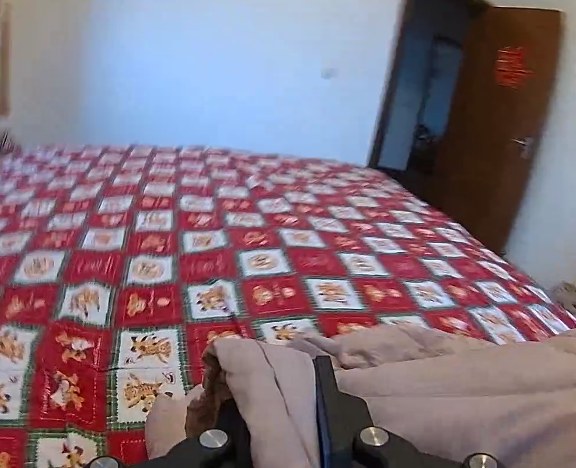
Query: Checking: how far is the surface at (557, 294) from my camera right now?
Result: 1.70 meters
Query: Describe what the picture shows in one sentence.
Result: A gripper with beige fabric between its dark fingers is in front of a bed covered in a red and white checkered spread with small animal figures, with a pale wall and an open brown door behind.
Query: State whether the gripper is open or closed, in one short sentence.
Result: The gripper's dark fingers are partly open, with beige fabric between them.
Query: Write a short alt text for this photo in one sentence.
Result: Beige fabric at a gripper in front of a red and white checkered bedspread.
